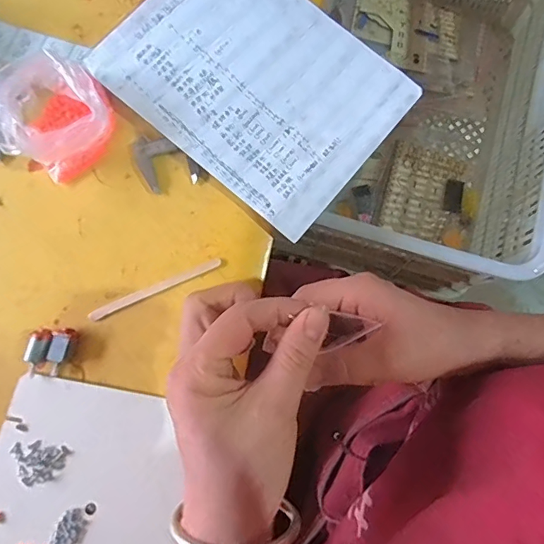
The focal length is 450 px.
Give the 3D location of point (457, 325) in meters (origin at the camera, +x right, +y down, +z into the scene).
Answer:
(0.129, 0.036, 0.304)

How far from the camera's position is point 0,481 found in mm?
430

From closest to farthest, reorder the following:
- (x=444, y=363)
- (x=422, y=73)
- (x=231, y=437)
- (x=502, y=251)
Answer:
1. (x=231, y=437)
2. (x=444, y=363)
3. (x=502, y=251)
4. (x=422, y=73)

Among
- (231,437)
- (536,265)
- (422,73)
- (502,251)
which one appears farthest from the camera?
(422,73)

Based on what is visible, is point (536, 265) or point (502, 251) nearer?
point (536, 265)

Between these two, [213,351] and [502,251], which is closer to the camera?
[213,351]

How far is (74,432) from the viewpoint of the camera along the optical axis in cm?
42.9

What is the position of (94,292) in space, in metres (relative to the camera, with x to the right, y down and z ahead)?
(-0.154, 0.014, 0.445)

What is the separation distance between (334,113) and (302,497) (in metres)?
0.399

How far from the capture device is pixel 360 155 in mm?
421

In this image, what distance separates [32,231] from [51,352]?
0.385ft

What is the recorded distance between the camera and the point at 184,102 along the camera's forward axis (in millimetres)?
439

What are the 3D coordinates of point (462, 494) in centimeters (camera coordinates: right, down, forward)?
(10.8, 12.2, 26.0)

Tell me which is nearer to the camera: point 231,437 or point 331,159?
point 231,437

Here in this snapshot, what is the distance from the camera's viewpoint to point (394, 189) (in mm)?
783

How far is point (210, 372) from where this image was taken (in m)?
0.261

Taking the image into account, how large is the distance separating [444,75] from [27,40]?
646 mm

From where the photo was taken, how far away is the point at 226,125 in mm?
433

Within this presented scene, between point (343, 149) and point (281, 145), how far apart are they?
6.1 centimetres

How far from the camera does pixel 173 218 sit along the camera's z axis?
0.443 m

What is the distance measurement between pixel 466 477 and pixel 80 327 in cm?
33.6

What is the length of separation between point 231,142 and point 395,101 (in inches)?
6.63

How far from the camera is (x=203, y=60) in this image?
0.441 meters
